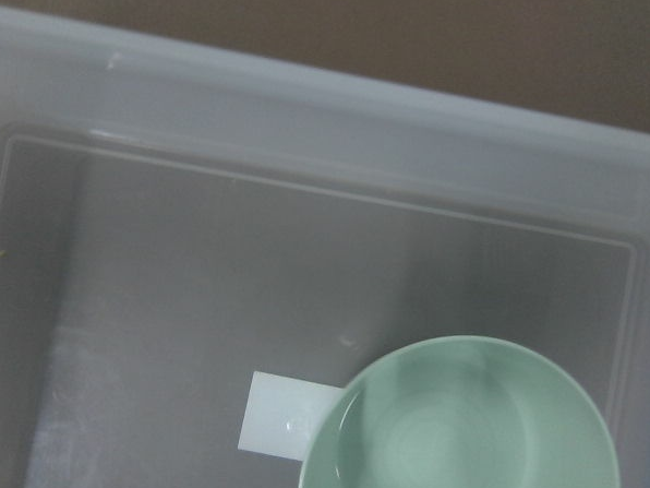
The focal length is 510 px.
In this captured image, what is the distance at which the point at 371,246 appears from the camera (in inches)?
9.03

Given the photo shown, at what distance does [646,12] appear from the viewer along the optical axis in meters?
0.238

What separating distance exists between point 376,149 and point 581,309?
0.121m

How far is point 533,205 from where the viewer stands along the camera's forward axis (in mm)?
234

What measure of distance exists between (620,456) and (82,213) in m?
0.270

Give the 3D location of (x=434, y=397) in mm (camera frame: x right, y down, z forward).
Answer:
(49, 69, 227)

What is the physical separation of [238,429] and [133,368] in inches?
2.11

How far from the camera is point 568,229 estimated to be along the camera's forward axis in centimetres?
23.4

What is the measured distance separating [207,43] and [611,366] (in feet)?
0.777

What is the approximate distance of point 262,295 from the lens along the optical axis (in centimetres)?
22.7

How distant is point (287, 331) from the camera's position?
22.8 cm

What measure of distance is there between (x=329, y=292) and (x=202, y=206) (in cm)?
6.8

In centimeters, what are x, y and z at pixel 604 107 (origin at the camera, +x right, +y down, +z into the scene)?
(13.1, -6.4, 23.7)

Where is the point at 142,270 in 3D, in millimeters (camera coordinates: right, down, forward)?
(-80, 12, 224)

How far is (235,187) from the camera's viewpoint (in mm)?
227

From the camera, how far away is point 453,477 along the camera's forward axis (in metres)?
0.227

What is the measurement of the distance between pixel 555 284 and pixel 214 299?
0.156 m

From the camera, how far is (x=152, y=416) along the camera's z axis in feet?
0.736
